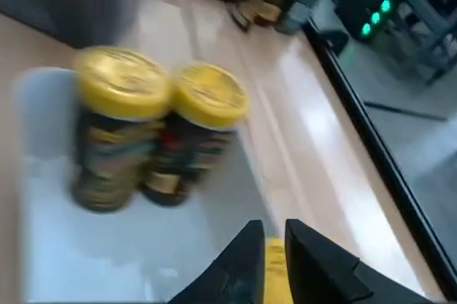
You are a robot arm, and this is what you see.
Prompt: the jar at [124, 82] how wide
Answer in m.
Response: ~0.045 m

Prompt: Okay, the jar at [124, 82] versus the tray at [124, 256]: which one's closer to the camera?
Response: the jar

